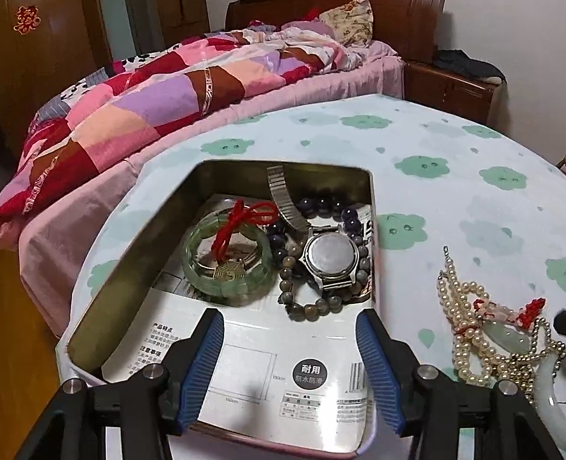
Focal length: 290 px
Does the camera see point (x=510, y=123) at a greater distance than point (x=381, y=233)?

Yep.

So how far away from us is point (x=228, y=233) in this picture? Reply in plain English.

Point (x=228, y=233) sits about 0.198m away.

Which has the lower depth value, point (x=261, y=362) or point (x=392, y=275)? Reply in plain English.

Point (x=261, y=362) is nearer the lens.

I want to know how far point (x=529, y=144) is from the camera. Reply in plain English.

1.255m.

